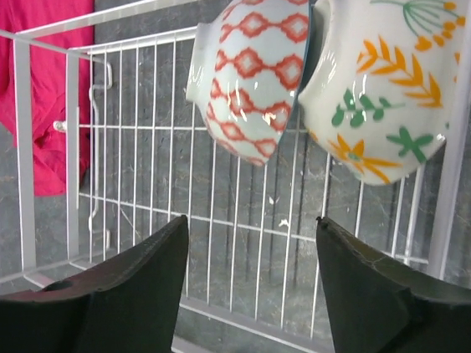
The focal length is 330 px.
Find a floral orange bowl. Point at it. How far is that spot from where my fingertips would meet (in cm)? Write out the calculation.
Where the fingertips would meet: at (251, 227), depth: about 14.9 cm
Floral orange bowl: at (376, 99), depth: about 13.9 cm
Forward = object depth - fingertip depth = 13.9 - 14.9 = -1.0 cm
Right of the fingertips: about 5.3 cm
Down from the fingertips: about -5.6 cm
Total distance = sqrt(forward^2 + right^2 + down^2) = sqrt((-1.0)^2 + 5.3^2 + (-5.6)^2) = 7.8 cm
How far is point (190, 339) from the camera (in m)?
0.40
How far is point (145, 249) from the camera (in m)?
0.10
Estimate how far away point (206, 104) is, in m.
0.20
